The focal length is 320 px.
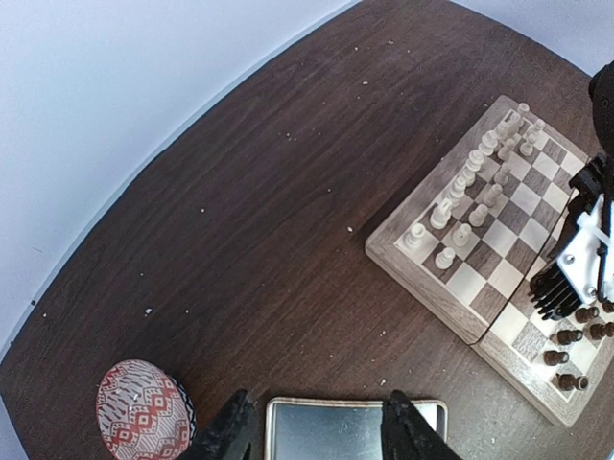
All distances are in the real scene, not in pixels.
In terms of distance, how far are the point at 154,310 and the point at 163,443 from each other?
152mm

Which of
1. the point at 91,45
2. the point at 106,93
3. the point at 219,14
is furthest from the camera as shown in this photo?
the point at 219,14

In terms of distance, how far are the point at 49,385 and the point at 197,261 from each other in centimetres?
30.9

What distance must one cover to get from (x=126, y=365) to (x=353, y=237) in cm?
27.1

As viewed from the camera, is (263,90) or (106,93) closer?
(106,93)

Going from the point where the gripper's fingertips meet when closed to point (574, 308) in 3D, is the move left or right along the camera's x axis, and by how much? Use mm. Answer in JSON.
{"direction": "right", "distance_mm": 160}

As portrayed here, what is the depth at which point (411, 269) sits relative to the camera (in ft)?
0.95

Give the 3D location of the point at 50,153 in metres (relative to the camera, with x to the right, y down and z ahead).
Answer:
(-0.344, -0.111, 0.312)

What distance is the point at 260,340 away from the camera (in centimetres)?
31.3

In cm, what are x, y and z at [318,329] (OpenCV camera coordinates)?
(0.3, 8.8, 30.9)

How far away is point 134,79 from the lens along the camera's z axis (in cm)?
34.8

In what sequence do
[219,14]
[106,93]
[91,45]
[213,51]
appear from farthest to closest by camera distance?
[213,51]
[219,14]
[106,93]
[91,45]

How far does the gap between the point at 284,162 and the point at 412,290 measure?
21.3cm

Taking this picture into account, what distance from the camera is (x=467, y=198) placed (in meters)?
0.31

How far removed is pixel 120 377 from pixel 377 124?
419mm

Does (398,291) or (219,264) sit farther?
(219,264)

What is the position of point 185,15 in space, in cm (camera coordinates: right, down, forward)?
(-17.5, -30.0, 33.9)

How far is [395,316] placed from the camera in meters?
0.30

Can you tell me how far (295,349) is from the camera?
0.30m

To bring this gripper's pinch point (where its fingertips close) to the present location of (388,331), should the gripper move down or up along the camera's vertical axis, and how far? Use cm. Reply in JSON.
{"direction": "down", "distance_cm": 3.6}

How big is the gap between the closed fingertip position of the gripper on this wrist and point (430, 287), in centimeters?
21.6

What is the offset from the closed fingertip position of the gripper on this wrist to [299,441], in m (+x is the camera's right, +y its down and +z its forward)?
(-0.016, 0.141, 0.176)

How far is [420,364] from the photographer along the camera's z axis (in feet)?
0.92

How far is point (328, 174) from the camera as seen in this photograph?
37.0cm

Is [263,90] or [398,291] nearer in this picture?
[398,291]

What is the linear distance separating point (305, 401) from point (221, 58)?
477 mm

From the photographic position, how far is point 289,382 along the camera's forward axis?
0.29 metres
